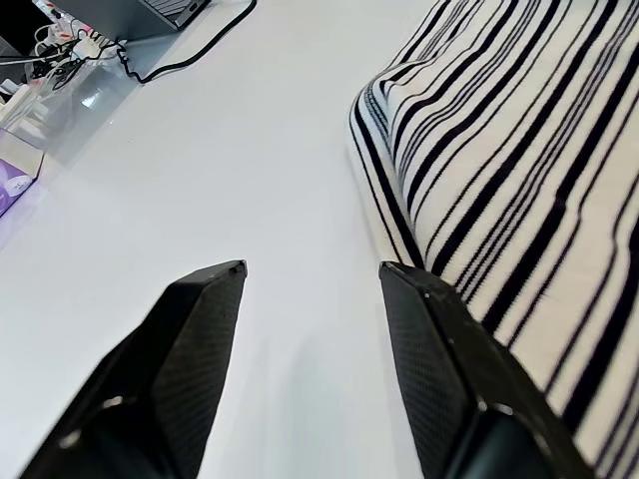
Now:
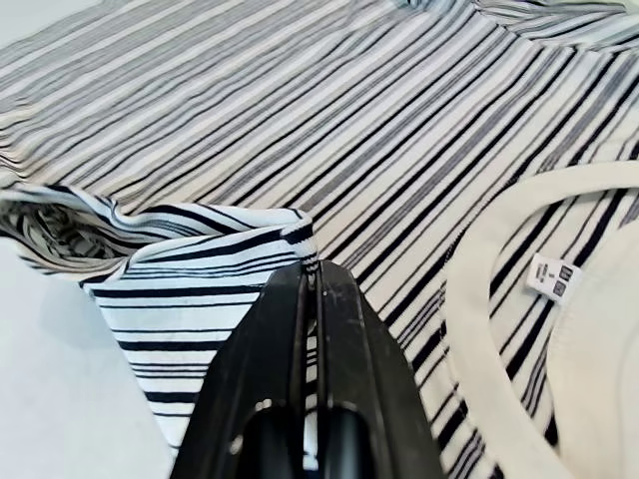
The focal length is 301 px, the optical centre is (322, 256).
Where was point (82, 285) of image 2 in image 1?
moved
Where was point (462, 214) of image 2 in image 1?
out of view
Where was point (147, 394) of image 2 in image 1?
moved
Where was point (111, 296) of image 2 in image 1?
moved
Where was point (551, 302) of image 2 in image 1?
out of view
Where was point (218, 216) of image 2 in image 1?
moved
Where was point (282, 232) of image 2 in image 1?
moved
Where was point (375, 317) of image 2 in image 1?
on the gripper
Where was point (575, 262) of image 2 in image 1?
out of view
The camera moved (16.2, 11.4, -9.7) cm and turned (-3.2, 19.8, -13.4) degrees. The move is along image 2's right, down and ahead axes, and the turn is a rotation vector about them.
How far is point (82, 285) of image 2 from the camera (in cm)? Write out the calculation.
In image 1: it moved, so can't triangulate
Depth ≈ 11.4 cm
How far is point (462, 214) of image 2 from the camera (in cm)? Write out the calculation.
In image 1: out of view, so can't triangulate
Depth ≈ 17.9 cm
